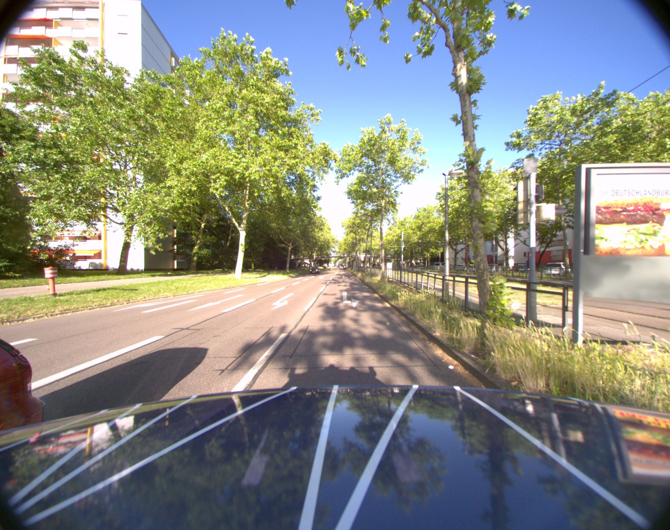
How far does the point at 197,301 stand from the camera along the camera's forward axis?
1195 centimetres

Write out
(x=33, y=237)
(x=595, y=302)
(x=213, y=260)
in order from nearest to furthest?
(x=595, y=302), (x=33, y=237), (x=213, y=260)

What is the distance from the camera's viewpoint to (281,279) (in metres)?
28.8

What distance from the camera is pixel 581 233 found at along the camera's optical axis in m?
3.21

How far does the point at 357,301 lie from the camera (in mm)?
10610

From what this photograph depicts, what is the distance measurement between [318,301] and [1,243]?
1838 cm

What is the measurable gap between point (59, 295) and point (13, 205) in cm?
880

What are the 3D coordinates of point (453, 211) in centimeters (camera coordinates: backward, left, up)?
(-2684, -1337, 645)

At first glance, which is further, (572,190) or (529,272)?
(572,190)

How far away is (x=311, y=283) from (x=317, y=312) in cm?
1350

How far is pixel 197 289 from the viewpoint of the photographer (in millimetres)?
15773

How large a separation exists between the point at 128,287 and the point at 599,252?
746 inches

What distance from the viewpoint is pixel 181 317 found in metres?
8.33

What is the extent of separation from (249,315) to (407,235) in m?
48.9

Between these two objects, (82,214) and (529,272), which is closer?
(529,272)

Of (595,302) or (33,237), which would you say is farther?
(33,237)

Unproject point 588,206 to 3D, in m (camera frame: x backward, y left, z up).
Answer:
(-3.18, -3.40, 0.83)

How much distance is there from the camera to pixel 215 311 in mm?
9314

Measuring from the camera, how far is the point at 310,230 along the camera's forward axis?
4088 centimetres

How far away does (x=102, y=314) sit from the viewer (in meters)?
9.01

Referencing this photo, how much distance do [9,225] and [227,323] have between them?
1712cm

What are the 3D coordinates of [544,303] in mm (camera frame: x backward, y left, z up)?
(-3859, -3409, -587)

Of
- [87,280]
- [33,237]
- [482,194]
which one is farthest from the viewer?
[87,280]
